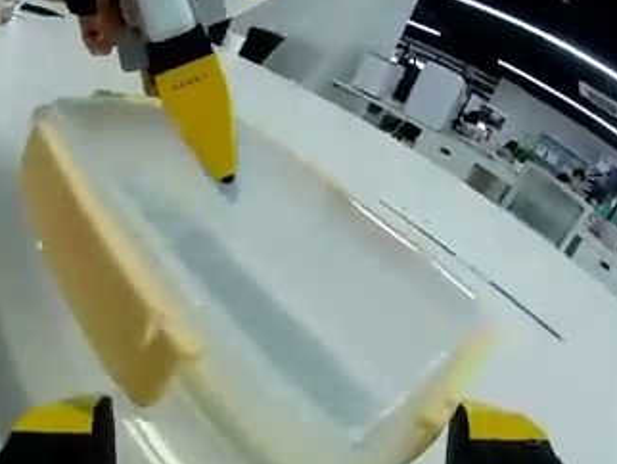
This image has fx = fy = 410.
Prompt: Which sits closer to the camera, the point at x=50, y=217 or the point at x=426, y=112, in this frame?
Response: point at x=50, y=217

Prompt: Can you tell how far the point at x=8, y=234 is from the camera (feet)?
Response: 0.6

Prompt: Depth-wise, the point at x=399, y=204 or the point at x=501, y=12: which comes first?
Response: point at x=399, y=204

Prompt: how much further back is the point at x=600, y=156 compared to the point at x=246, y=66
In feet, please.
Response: 11.1

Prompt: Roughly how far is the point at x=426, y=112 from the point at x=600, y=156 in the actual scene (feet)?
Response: 13.4

